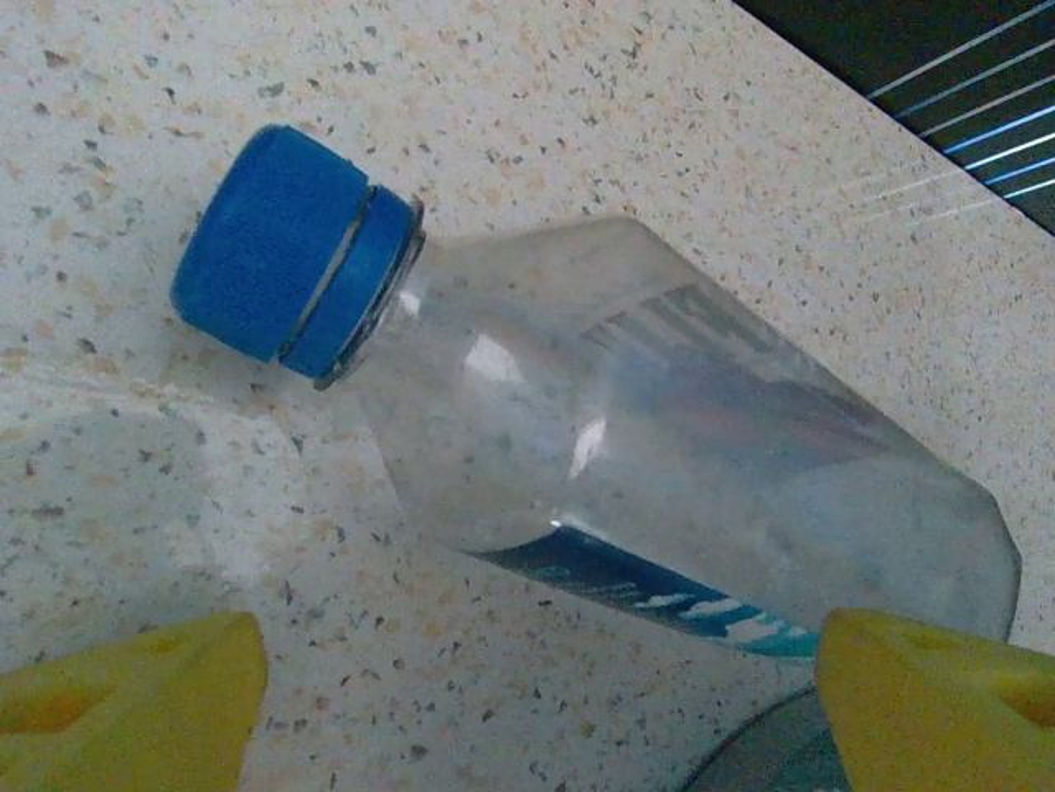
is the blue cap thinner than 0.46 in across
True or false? false
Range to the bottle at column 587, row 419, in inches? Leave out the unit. 3.4
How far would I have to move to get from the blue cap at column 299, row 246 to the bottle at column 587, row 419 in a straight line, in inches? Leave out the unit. 1.7
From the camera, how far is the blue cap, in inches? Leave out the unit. 3.1
